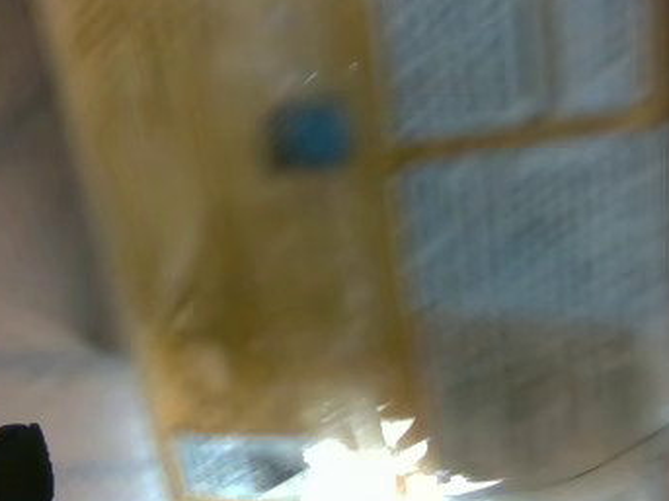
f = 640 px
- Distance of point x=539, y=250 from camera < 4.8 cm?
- No.
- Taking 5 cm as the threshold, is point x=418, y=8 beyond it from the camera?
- Yes.
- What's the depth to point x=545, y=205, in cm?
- Somewhere near 7.9 cm.
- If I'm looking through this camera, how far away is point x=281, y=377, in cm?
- I'd estimate 8.9 cm.
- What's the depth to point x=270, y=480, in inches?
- Somewhere near 3.7 in.
